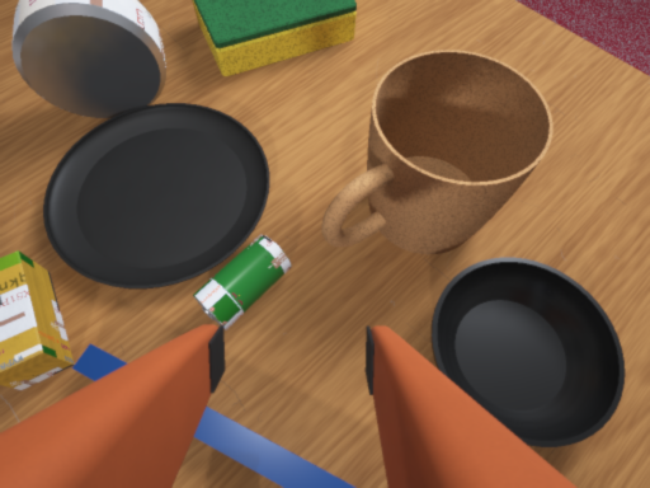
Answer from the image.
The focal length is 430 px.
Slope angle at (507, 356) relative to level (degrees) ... 0 degrees
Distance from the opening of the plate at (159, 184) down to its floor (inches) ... 0.3 inches
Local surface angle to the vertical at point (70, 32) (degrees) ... 0 degrees
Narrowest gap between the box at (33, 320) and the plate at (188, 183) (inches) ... 0.4 inches
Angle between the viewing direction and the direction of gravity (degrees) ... 27 degrees
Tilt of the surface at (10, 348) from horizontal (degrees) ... 0 degrees
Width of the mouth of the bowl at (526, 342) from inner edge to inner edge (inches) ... 3.5 inches
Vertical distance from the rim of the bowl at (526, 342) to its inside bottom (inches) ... 0.8 inches
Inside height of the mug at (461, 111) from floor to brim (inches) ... 3.0 inches
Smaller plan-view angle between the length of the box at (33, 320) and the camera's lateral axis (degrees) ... 62 degrees
